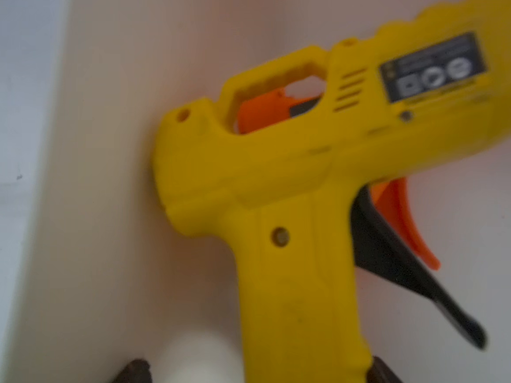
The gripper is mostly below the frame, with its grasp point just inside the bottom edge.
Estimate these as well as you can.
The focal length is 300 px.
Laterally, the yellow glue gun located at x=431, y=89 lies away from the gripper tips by 0.039m to the right.
